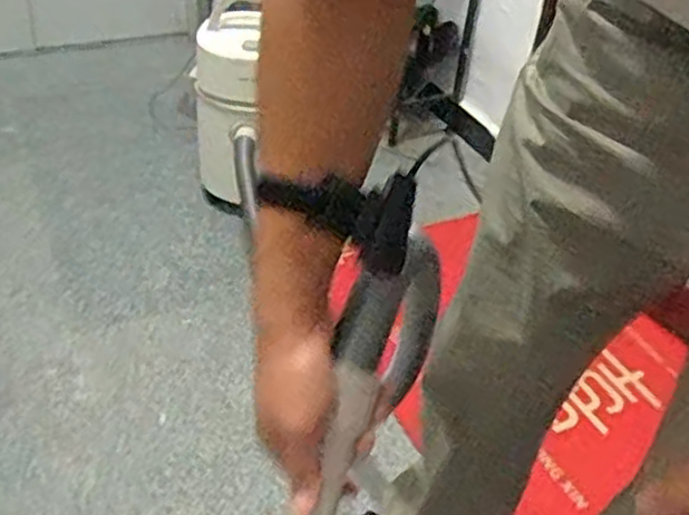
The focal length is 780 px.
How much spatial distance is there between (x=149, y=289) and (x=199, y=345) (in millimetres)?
196

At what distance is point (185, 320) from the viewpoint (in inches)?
54.89

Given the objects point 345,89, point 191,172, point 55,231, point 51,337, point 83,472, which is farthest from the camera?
point 191,172

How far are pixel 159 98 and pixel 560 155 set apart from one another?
1555 millimetres

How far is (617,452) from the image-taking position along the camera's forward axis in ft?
4.300

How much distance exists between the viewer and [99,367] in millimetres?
1300

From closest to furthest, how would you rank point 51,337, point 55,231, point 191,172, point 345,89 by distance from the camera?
point 345,89
point 51,337
point 55,231
point 191,172

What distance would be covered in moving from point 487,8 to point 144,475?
1.121m

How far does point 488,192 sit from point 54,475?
0.808 meters

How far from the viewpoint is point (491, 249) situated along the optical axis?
0.691 metres

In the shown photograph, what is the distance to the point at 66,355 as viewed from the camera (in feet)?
4.327

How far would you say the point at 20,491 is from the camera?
1113 mm

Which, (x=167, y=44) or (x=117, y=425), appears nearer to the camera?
(x=117, y=425)

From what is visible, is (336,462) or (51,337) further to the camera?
(51,337)

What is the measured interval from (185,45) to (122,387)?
1334 millimetres

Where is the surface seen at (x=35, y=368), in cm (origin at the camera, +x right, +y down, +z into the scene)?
(-51.1, 18.3, 128.8)

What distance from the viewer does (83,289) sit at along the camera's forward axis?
4.765ft

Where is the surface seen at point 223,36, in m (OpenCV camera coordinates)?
(-0.240, -0.439, 1.535)

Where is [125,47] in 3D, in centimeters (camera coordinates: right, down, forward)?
(-62.7, -60.1, 221.3)

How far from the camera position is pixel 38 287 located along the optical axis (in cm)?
144.4

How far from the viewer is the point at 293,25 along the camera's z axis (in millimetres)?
465

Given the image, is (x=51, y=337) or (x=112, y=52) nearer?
(x=51, y=337)

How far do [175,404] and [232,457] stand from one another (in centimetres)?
14.2
